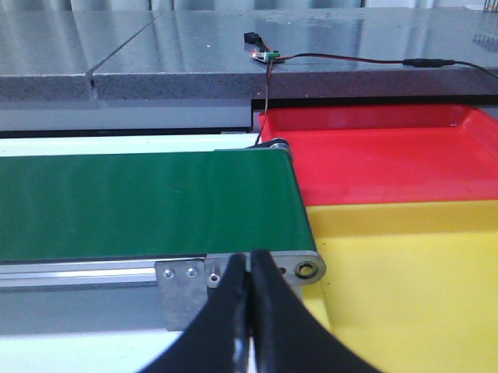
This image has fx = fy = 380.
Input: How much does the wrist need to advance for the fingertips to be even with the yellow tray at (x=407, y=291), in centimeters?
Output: ~16.6 centimeters.
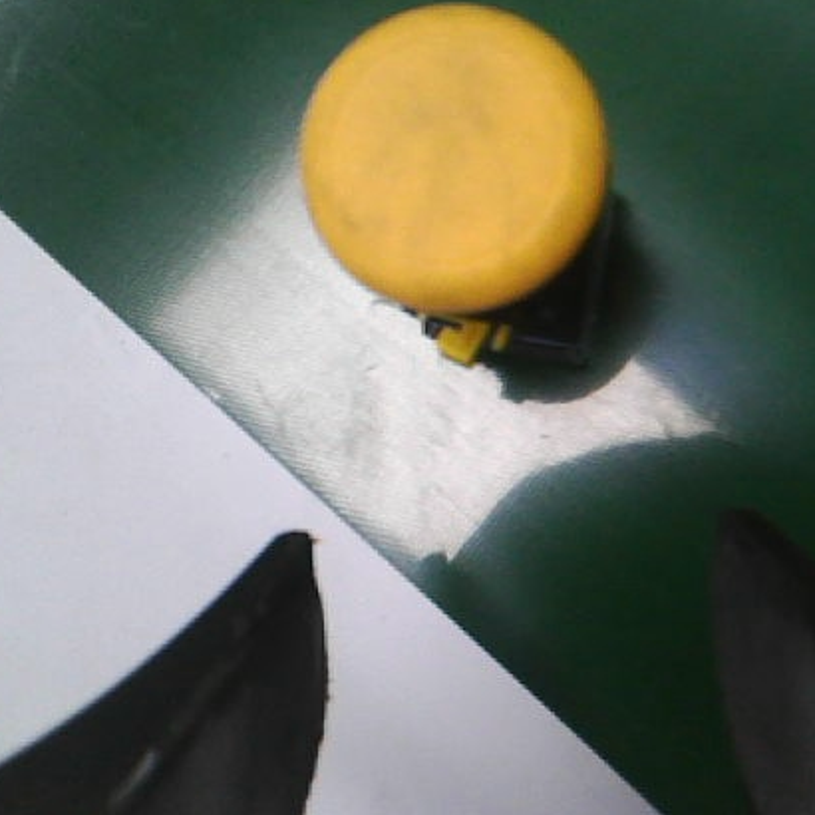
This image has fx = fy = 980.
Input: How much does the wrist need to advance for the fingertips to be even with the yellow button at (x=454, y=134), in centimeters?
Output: ~1.9 centimeters.
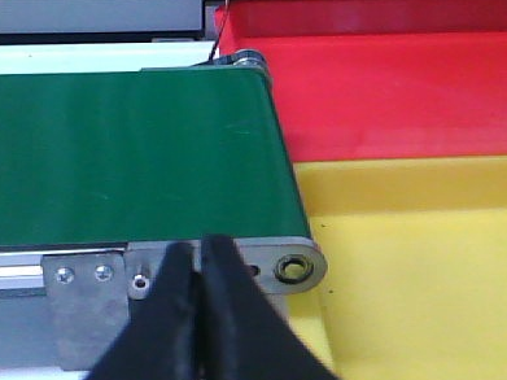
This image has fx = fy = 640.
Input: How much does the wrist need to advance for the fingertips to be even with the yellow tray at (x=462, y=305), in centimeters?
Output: ~16.6 centimeters.
